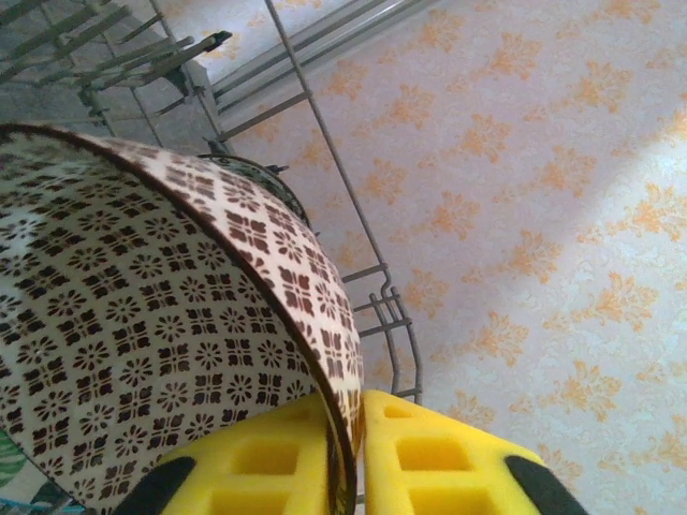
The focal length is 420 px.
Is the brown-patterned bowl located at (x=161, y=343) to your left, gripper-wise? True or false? True
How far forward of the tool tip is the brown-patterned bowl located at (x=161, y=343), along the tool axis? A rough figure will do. ~0.04 m
